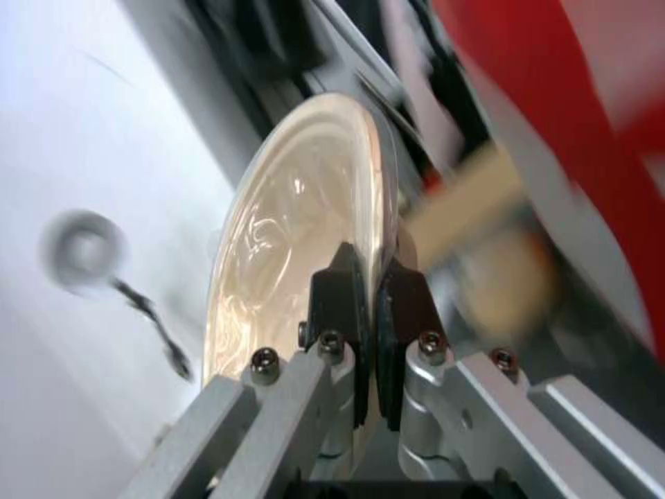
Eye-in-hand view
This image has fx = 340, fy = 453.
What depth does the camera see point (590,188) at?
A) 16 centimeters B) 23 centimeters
A) 16 centimeters
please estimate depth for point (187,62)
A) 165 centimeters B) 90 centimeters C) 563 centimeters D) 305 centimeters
B) 90 centimeters
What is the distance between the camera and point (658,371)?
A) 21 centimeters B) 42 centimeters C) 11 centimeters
A) 21 centimeters
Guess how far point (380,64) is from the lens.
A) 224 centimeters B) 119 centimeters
B) 119 centimeters
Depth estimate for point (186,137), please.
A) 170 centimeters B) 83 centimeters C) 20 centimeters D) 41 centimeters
B) 83 centimeters
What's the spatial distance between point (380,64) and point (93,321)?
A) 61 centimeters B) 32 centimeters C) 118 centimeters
C) 118 centimeters
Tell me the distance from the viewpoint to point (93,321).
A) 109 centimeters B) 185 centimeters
A) 109 centimeters
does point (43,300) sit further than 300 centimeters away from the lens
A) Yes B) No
B) No
